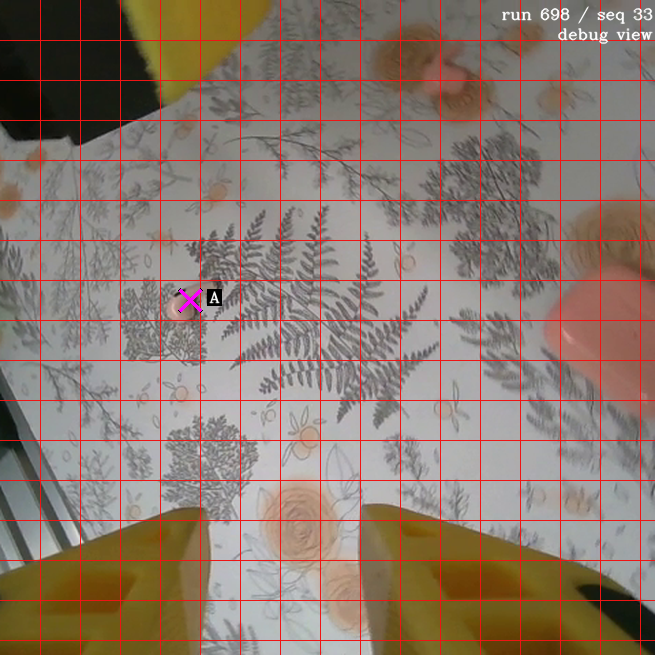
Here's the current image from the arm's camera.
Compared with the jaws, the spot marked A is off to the left.
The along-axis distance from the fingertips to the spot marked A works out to 21.9 centimetres.
